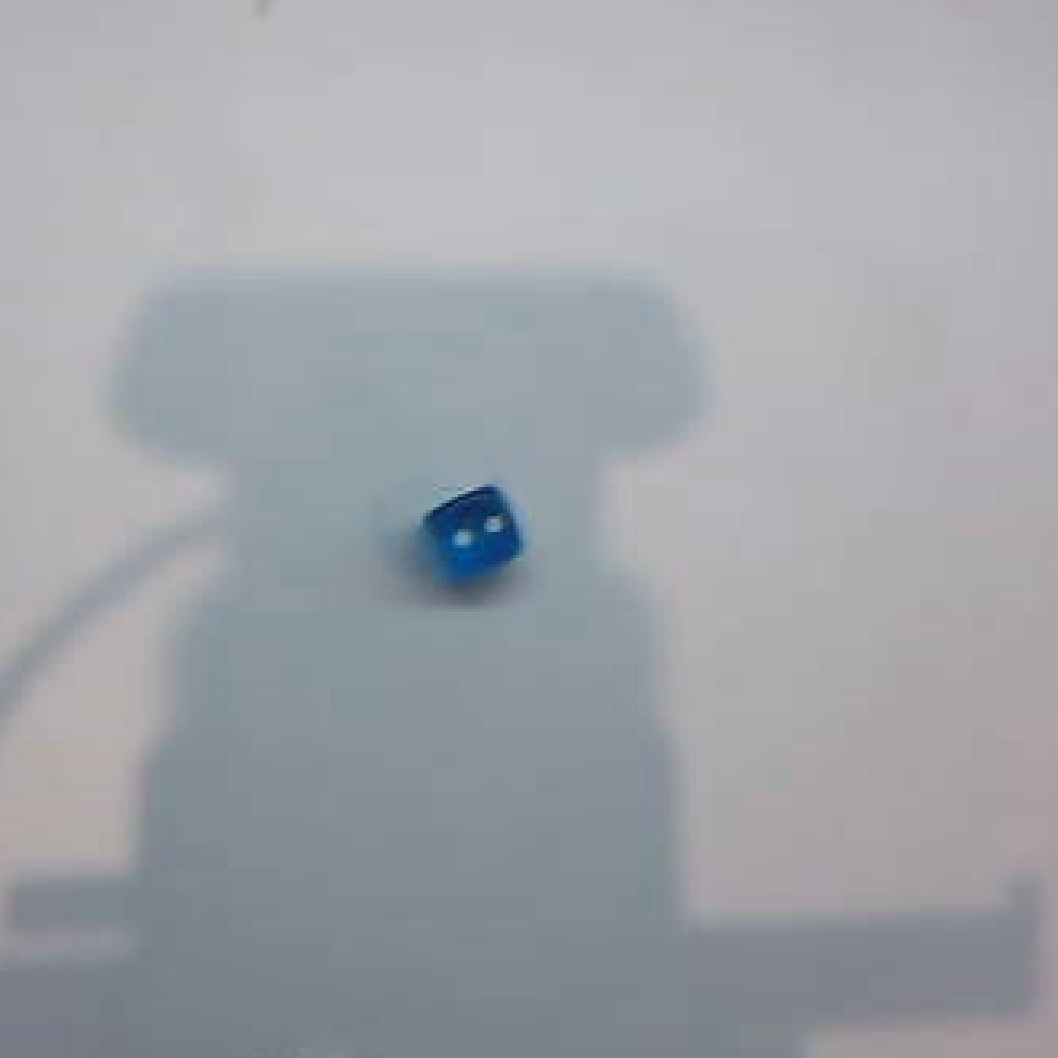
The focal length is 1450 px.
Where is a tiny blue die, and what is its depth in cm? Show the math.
Position in the image: (476, 537)
Opposite edges: (449, 499), (489, 579)
Apparent span = √((489 - 449)² + (579 - 499)²) = 89 px
Real span ≈ 1.3 cm
Distance from the camera = focal length · real span / apparent span = 1450 · 1.3 / 89 = 21.2 cm
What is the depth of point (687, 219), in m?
0.231
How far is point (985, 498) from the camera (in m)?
0.233
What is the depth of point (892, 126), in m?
0.237
